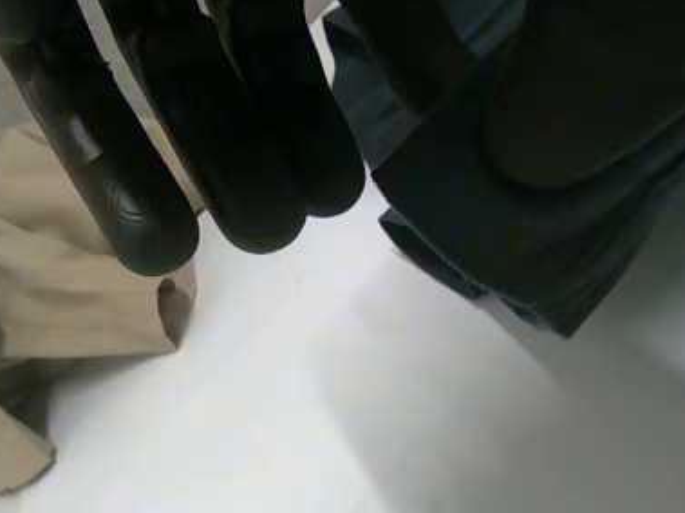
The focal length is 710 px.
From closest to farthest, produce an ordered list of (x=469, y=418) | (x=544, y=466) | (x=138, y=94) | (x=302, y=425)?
(x=544, y=466), (x=469, y=418), (x=302, y=425), (x=138, y=94)

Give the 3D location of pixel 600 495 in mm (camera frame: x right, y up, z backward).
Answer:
(74, -69, -203)

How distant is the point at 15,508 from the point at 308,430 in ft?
0.912

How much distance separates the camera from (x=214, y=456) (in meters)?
0.348

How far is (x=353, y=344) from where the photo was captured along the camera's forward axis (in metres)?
0.329

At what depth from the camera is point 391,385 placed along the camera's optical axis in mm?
294

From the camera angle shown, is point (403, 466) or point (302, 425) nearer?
point (403, 466)

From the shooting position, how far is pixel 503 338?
0.880 feet

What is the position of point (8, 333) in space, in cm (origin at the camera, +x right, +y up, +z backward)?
(-23.1, -5.3, -48.5)

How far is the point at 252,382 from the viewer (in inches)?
14.42

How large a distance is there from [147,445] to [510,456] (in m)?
0.238

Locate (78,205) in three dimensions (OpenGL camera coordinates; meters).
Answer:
(-0.178, 0.035, -0.475)

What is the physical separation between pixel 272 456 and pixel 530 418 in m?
0.129

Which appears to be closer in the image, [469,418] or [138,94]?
[469,418]

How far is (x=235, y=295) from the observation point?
444 mm

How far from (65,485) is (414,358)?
268mm

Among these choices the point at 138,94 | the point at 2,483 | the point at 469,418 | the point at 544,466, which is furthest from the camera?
the point at 138,94

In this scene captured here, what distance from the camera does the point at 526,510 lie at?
216 millimetres

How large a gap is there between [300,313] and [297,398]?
0.188ft

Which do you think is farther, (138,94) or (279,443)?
(138,94)

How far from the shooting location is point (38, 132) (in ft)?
1.805

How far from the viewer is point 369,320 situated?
0.333 meters

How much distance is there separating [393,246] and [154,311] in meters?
0.160
